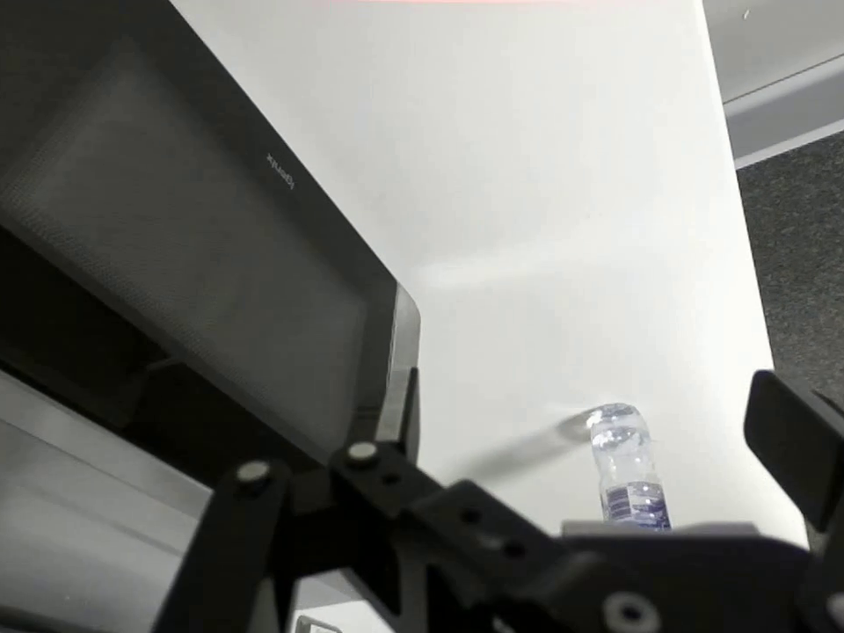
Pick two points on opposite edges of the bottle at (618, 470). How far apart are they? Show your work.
Actual size ≈ 6.2 cm
Opposite edges: (600, 475), (652, 463)
Apparent size = √((652 − 600)² + (475 − 463)²) = 53 px
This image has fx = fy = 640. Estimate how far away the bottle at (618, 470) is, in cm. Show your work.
Distance = focal length × actual size ÷ apparent size = 640 × 6.2 ÷ 53 = 74.9 cm
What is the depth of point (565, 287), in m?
0.546
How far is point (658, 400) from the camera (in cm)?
68.4
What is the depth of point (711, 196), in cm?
47.2
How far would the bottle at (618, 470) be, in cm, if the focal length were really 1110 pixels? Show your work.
Distance = focal length × actual size ÷ apparent size = 1110 × 6.2 ÷ 53 = 129.8 cm
